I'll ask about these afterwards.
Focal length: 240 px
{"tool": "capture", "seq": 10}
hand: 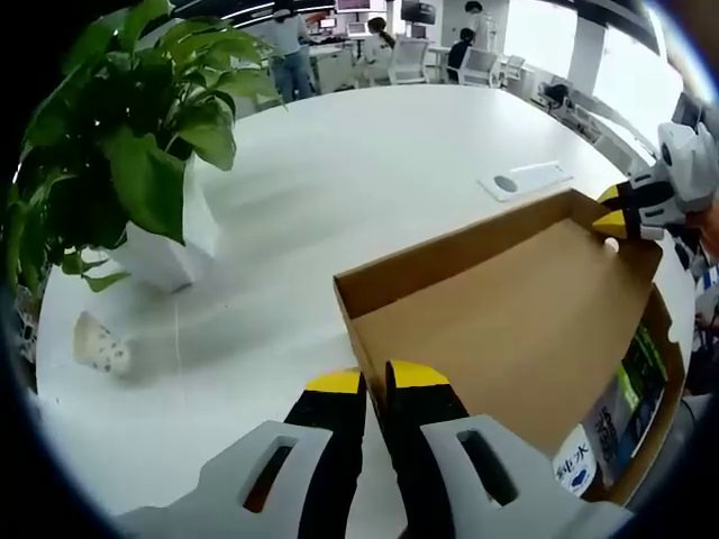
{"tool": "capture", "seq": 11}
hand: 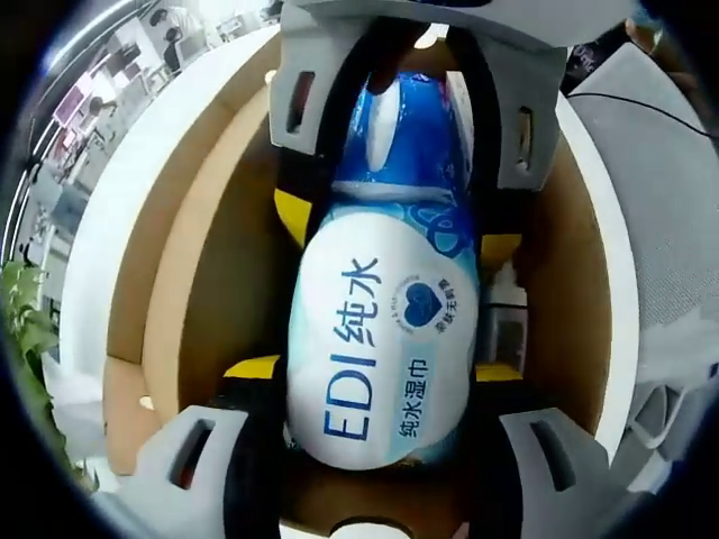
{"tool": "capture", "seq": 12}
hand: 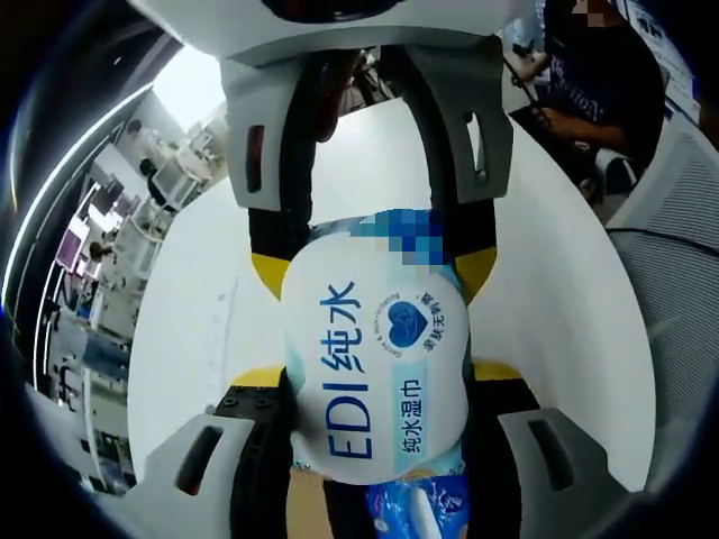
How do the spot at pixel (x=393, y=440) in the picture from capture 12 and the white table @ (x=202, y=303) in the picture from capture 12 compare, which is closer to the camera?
spot at pixel (x=393, y=440) in the picture from capture 12
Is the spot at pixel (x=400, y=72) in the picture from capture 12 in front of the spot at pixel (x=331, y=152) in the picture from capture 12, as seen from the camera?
Yes.
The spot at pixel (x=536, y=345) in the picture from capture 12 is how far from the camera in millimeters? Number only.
177
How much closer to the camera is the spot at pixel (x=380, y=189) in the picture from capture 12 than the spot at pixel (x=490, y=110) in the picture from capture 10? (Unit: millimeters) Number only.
185
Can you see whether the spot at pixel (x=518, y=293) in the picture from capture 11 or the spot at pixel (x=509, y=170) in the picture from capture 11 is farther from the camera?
spot at pixel (x=518, y=293) in the picture from capture 11
